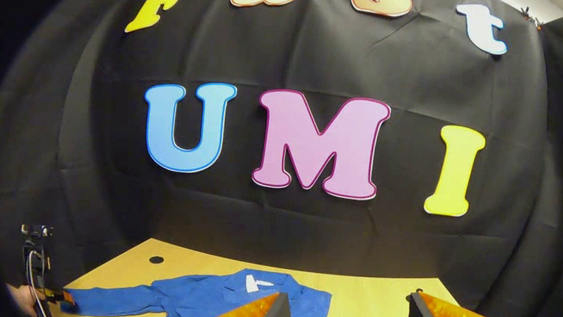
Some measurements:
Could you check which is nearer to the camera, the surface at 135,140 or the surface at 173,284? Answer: the surface at 173,284
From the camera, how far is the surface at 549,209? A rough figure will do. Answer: 18 in
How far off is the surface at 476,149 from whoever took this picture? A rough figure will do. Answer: 24 in
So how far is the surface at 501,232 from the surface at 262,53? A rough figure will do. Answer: 43 in
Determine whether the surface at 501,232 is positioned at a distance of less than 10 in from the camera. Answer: no
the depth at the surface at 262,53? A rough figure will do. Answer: 28 in
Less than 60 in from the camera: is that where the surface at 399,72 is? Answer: yes
